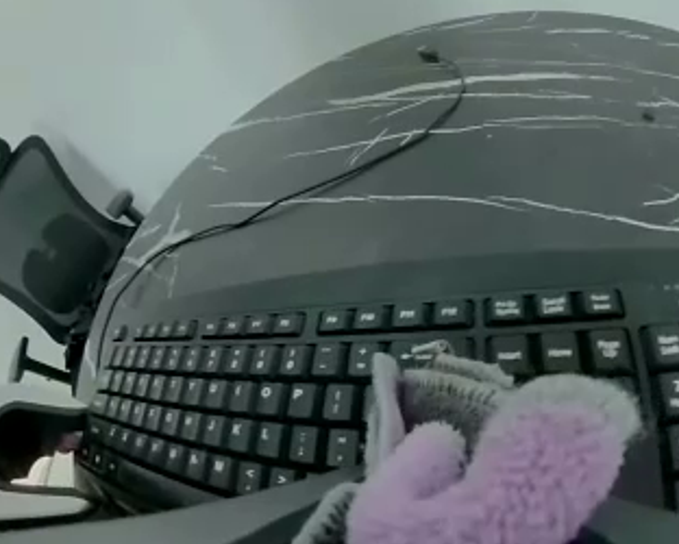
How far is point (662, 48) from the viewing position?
212 mm

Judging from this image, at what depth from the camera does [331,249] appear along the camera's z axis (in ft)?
0.749

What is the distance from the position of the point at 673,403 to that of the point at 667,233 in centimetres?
10.6

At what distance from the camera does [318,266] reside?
224mm

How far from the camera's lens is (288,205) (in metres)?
0.286

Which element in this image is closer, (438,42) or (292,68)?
(438,42)

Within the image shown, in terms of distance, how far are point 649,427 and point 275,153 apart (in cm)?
38.4

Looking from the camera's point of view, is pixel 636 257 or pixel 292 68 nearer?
pixel 636 257

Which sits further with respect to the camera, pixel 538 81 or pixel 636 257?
pixel 538 81

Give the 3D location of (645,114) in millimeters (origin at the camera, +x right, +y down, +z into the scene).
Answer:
(224, -131, 174)

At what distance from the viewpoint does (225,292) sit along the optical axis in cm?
21.7

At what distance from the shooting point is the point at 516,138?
0.214 meters

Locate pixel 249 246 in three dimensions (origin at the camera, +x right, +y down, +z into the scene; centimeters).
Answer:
(-7.4, -2.1, 27.7)

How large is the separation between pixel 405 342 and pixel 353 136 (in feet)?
0.787

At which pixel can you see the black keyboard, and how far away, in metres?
[262, 371], 0.163 metres

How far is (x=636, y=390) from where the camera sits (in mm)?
80

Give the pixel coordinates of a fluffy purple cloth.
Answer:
[466,514]

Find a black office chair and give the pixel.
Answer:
(35, 255)

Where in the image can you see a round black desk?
(588,166)

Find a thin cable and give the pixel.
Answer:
(362,168)

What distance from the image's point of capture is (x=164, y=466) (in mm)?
164

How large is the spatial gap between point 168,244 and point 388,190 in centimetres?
25.4
